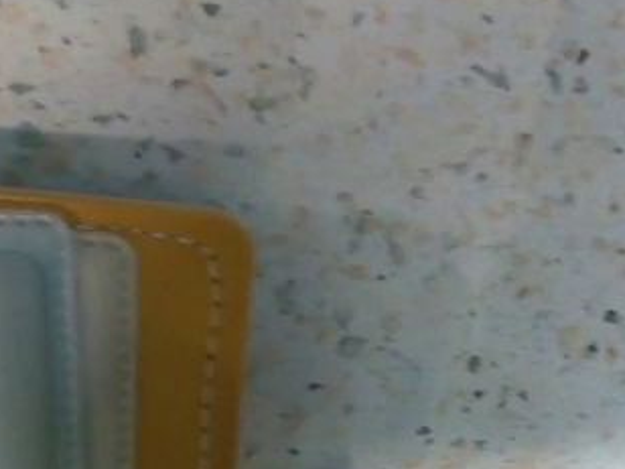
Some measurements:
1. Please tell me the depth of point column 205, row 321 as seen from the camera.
9.1 centimeters
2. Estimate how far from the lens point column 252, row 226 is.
9.9 centimeters
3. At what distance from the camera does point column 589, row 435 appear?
11.3 centimeters
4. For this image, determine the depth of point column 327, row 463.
10.7 centimeters
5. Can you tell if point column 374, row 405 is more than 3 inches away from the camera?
yes
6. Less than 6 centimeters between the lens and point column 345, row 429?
no
